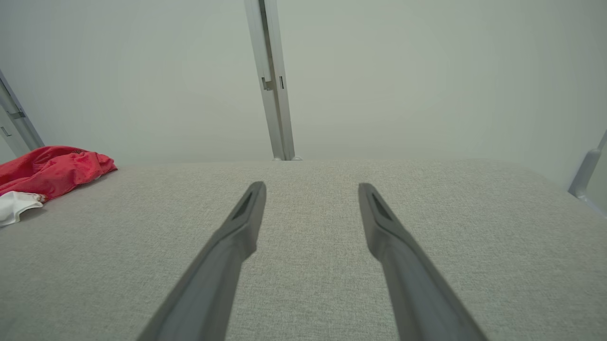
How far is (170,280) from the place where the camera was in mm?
245

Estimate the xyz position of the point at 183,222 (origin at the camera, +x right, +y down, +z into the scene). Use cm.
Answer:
(-16.7, 7.4, 32.2)

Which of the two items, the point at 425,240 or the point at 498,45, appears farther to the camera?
the point at 498,45

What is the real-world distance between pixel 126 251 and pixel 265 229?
0.579 ft

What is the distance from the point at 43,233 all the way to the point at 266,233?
0.359 m

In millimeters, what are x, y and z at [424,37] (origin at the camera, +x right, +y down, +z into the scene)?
(314, -344, 595)

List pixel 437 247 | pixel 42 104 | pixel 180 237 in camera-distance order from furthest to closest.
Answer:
1. pixel 42 104
2. pixel 180 237
3. pixel 437 247

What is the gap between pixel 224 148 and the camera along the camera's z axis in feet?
2.695

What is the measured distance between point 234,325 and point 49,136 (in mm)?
1224

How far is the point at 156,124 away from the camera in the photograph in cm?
80.9

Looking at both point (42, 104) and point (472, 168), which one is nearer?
point (472, 168)

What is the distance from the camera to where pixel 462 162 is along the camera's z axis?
42.0 centimetres

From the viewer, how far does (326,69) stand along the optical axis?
0.661m

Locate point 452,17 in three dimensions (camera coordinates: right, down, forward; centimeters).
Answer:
(37.2, -38.1, 56.8)

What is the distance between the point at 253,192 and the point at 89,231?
379 mm

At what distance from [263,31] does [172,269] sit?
632 mm

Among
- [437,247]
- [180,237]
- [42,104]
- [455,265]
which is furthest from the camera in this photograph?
[42,104]

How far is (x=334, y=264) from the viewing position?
24.3 cm

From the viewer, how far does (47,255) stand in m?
0.295

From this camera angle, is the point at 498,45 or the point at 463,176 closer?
the point at 463,176

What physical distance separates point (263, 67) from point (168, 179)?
1.374ft

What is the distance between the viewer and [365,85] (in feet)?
2.195

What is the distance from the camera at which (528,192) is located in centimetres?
32.7
